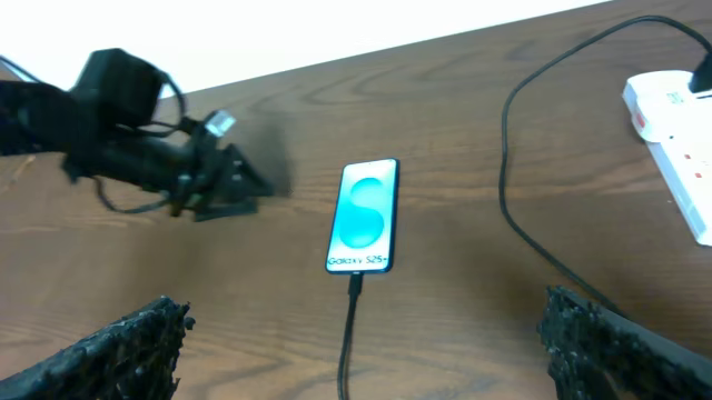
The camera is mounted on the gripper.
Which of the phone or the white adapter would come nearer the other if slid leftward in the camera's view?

the white adapter

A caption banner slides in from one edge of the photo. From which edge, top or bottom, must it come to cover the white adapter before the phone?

top

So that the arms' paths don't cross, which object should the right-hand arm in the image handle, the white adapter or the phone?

the white adapter

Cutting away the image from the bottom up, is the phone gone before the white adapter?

yes

